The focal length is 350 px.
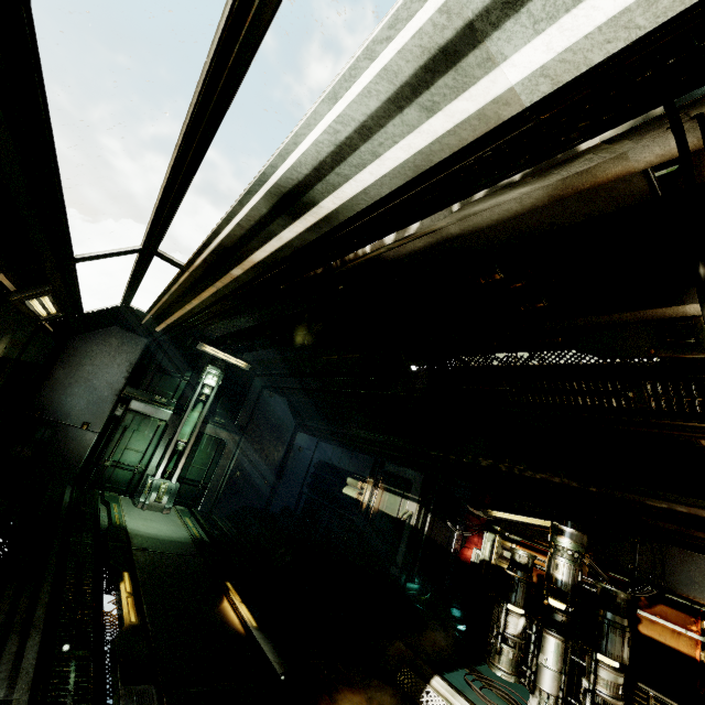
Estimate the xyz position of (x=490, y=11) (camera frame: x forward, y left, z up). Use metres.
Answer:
(1.07, -0.42, 1.04)

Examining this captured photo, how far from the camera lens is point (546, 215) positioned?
9.17ft

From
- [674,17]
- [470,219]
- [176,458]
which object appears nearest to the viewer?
[674,17]

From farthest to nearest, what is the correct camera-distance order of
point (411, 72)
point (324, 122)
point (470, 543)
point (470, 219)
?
point (470, 543) > point (470, 219) > point (324, 122) > point (411, 72)

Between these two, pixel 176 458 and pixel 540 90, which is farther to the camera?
pixel 176 458

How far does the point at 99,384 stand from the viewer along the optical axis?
30.1 ft

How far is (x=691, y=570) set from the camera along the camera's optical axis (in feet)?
15.5

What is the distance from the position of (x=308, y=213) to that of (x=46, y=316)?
518 cm

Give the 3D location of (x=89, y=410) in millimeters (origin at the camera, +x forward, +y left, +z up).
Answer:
(9023, 6725, -1480)

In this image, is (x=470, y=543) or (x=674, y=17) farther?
(x=470, y=543)

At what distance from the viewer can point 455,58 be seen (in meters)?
1.22

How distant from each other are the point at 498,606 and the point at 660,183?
7.02 m

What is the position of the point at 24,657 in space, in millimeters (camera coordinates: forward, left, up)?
(3406, 3167, -2943)

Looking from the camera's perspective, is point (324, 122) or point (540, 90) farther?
point (324, 122)

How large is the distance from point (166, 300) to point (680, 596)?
8.45m

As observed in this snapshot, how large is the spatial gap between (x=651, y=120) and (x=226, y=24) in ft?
6.01

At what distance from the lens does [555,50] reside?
3.63 ft

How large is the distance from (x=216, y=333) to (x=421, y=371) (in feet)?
23.4

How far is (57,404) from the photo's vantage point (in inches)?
341

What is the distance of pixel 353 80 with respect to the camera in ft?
4.59

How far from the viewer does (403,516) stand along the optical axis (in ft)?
28.3

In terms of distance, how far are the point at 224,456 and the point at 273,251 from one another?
378 inches

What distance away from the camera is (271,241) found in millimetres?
2756
